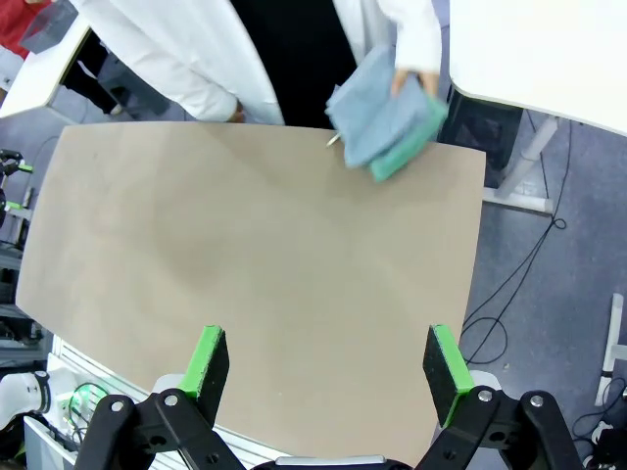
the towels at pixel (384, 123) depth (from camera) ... 54.1 centimeters
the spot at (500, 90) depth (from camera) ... 60.2 centimeters
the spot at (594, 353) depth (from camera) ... 115.0 centimeters
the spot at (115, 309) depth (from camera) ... 70.6 centimeters
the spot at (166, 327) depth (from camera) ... 66.5 centimeters
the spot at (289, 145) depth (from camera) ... 67.8 centimeters
